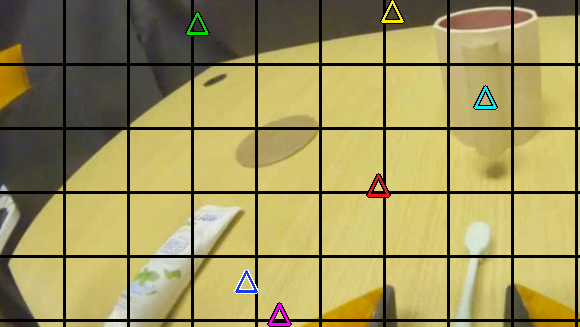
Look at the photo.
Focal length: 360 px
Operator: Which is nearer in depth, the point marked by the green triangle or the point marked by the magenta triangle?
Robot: The point marked by the magenta triangle.
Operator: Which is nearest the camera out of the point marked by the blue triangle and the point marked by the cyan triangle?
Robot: The point marked by the cyan triangle.
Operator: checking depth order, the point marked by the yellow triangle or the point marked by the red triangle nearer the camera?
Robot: The point marked by the red triangle.
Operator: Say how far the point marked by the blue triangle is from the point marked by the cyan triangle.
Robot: 20.7 centimeters.
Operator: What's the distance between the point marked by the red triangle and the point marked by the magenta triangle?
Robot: 12.7 centimeters.
